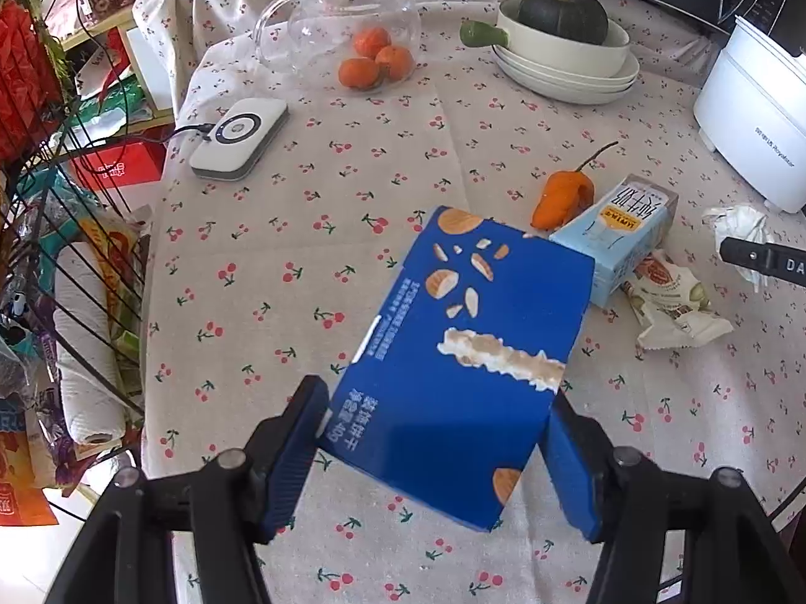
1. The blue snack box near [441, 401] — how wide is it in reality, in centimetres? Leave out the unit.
5.5
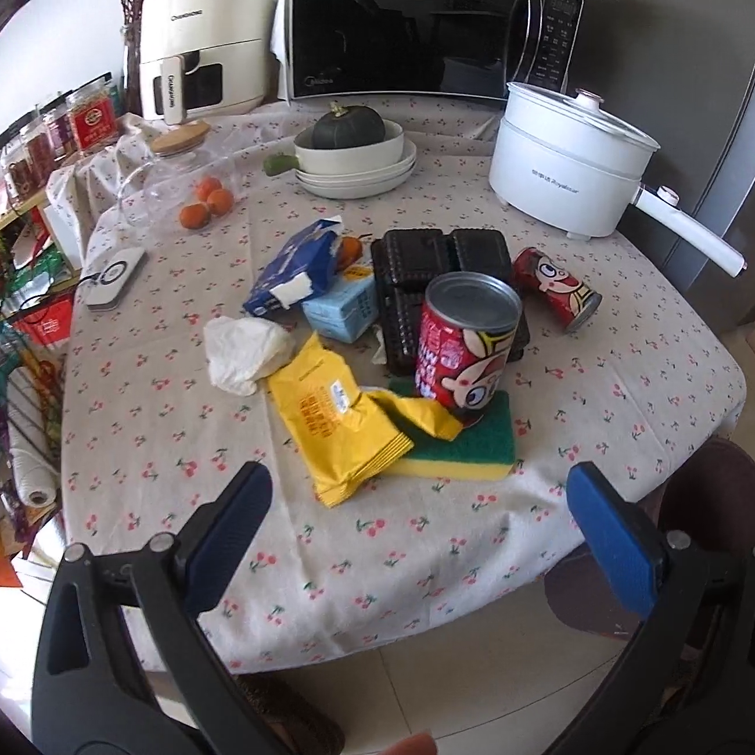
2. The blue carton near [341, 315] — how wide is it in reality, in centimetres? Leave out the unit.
4.3
